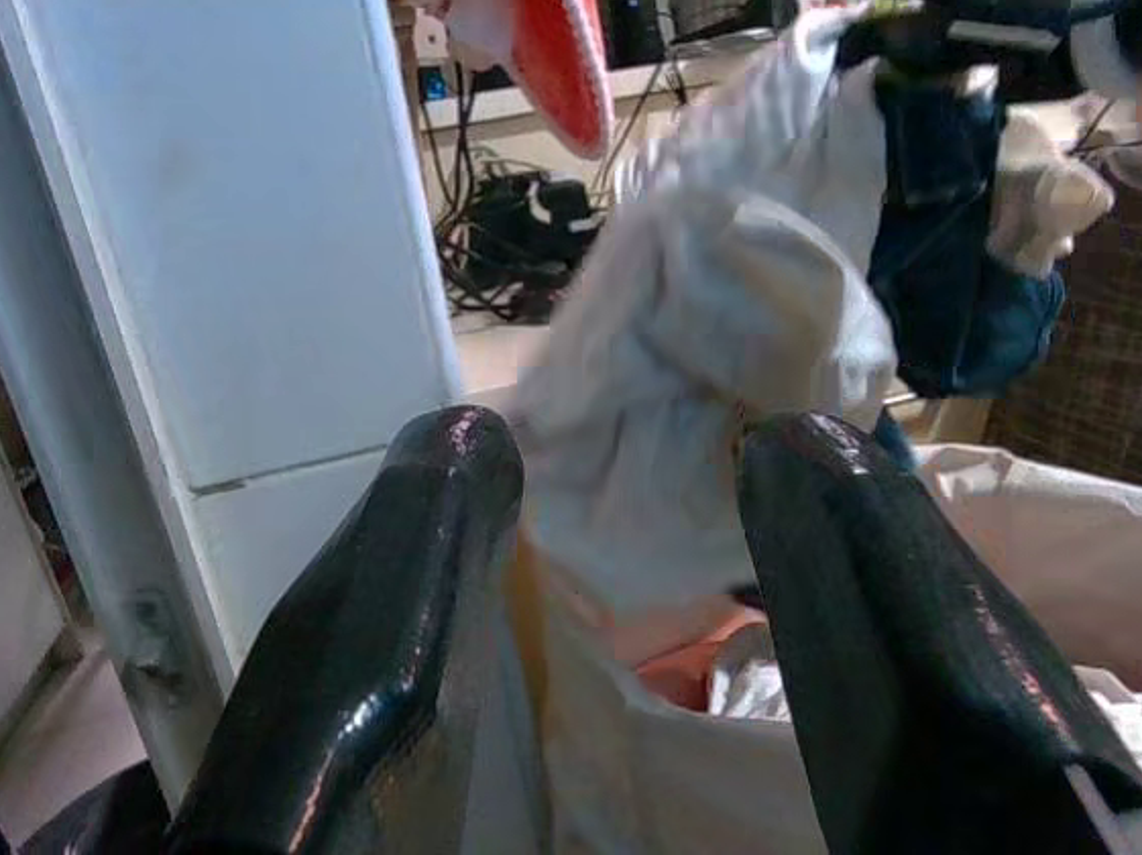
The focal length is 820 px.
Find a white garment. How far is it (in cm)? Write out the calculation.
Pixel: (719, 304)
Edge pixels: (593, 600), (869, 72)
Span in the image = sqrt((869 - 593)**2 + (600 - 72)**2) = 596 px
Actual span ~ 26.0 cm
Distance = focal length * actual span / span in the image = 820 * 26.0 / 596 = 35.8 cm
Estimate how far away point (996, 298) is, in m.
0.346
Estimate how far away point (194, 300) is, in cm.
34.1
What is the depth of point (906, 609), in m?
0.062
